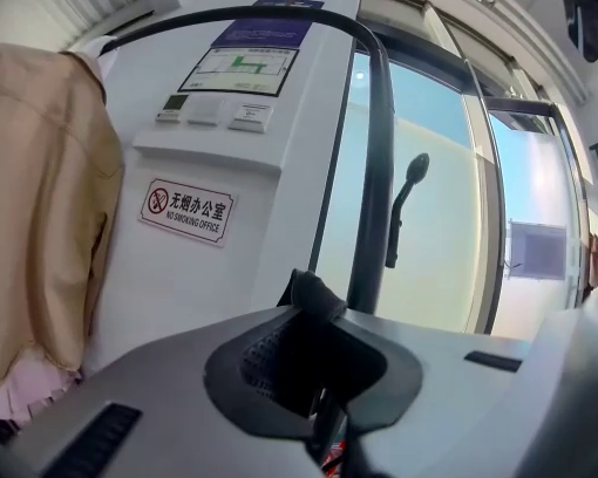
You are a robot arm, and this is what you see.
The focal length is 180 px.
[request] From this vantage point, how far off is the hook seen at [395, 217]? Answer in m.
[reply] 0.133
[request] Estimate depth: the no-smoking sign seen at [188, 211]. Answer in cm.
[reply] 37.6
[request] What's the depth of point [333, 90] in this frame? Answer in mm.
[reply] 350
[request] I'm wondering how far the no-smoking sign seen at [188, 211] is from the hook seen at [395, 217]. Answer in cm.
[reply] 42.0
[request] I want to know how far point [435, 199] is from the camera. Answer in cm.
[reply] 72.5
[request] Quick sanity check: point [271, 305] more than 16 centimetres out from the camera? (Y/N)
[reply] Y.
